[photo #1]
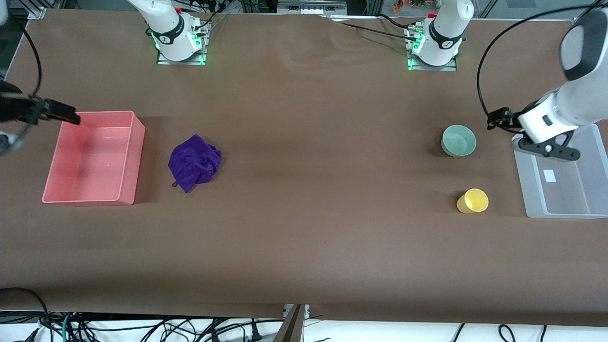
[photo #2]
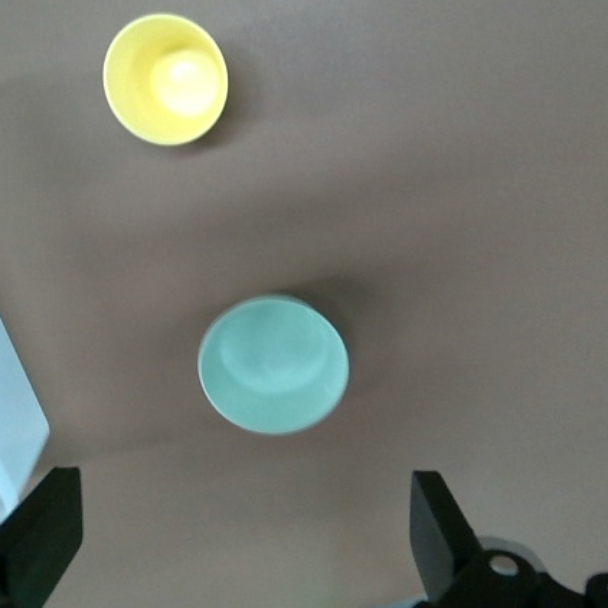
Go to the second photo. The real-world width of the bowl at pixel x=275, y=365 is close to 12.8 cm.
